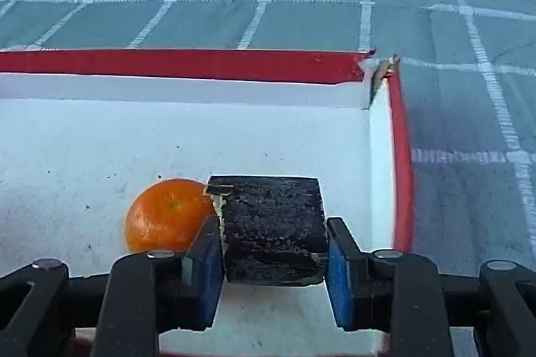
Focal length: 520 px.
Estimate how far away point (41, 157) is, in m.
0.276
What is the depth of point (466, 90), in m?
0.328
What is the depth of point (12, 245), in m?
0.220
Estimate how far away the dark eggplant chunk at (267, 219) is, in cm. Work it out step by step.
Real size ≈ 2.9 cm
Edges: (267, 177), (267, 285)
Apparent size = 285 - 177 = 108 px
Distance from the camera = focal length · real size / apparent size = 520 · 2.9 / 108 = 14.0 cm
